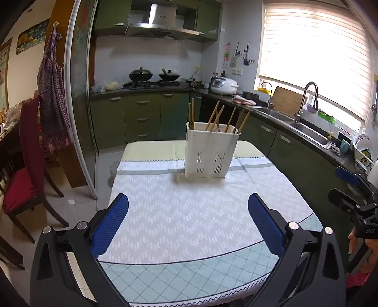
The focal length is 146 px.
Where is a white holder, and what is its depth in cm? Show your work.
Position in the image: (211, 151)
Edge pixels: (185, 149), (234, 151)
Apparent size = √((234 − 185)² + (151 − 149)²) = 49 px
Actual size ≈ 13.8 cm
Depth = focal length × actual size / apparent size = 146 × 13.8 / 49 = 41.1 cm
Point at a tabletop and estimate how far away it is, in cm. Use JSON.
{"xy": [189, 219], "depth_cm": 31.7}
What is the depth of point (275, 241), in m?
0.061
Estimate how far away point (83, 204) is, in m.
1.021
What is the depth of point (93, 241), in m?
0.057
